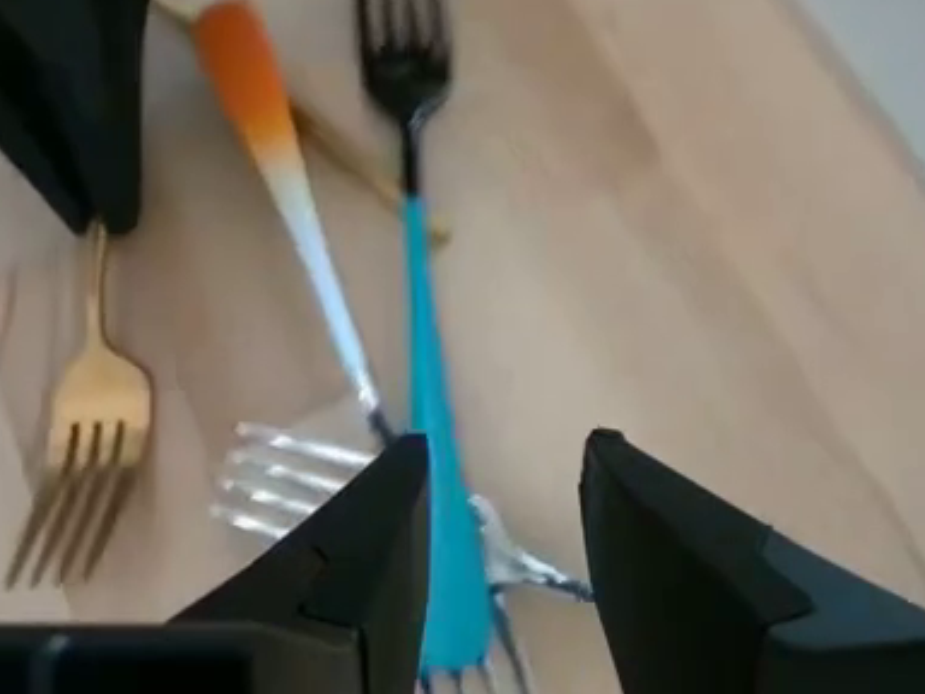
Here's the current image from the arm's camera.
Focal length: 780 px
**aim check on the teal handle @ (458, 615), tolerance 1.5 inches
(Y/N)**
N.

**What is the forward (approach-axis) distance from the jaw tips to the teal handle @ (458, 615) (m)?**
0.045 metres.

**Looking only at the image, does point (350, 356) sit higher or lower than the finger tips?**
Higher.

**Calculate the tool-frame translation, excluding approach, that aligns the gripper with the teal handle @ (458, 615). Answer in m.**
0.006 metres to the left; 0.066 metres down.

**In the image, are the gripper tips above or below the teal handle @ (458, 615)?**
Above.

